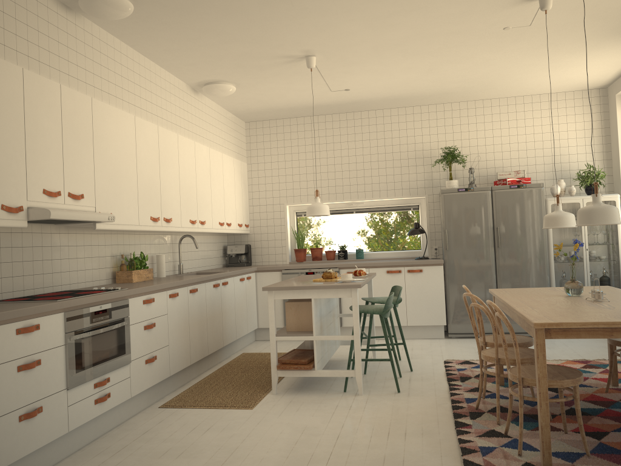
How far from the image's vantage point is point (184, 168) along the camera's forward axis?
5.38 meters

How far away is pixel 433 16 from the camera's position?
414 cm

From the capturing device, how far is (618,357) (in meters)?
5.01

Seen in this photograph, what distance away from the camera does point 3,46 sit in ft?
10.1

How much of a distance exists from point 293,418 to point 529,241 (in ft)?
12.3

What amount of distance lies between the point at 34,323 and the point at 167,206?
2209mm

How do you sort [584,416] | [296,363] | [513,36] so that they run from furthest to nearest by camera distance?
[513,36] > [296,363] > [584,416]

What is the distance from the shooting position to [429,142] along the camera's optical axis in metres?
6.89

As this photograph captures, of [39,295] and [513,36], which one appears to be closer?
[39,295]

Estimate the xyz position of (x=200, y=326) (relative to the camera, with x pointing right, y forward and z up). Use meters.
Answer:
(-1.03, 5.01, -0.91)

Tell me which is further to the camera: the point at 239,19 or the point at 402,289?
the point at 402,289

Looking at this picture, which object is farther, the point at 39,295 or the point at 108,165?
the point at 108,165

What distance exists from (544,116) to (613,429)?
14.5 ft

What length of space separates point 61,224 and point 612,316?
3.54 metres

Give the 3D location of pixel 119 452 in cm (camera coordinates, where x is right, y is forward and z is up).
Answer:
(-114, 321, -134)

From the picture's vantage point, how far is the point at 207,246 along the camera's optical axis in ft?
22.0

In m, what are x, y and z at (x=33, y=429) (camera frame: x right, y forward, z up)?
(-1.46, 2.84, -1.06)

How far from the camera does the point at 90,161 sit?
3.83 m

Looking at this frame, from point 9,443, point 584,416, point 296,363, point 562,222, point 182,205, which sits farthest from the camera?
point 182,205

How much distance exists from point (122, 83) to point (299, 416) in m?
2.92

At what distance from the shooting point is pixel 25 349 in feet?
9.25

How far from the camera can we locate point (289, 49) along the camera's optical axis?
471 cm

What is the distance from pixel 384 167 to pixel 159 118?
3.13m
